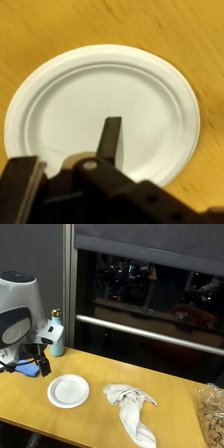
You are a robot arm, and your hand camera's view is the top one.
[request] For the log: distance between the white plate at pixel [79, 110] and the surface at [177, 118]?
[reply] ~8.9 cm
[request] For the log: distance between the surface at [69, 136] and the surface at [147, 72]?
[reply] ~9.5 cm
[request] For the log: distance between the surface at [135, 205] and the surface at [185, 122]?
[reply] ~24.2 cm
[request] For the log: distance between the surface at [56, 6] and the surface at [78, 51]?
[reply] ~3.9 cm
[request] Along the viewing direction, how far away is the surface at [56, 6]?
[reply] ~27.9 cm
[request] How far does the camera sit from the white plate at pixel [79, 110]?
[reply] ~32.5 cm
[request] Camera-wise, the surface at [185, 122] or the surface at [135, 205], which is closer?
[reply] the surface at [135, 205]
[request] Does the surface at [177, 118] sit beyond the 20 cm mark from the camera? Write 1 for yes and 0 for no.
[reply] 1
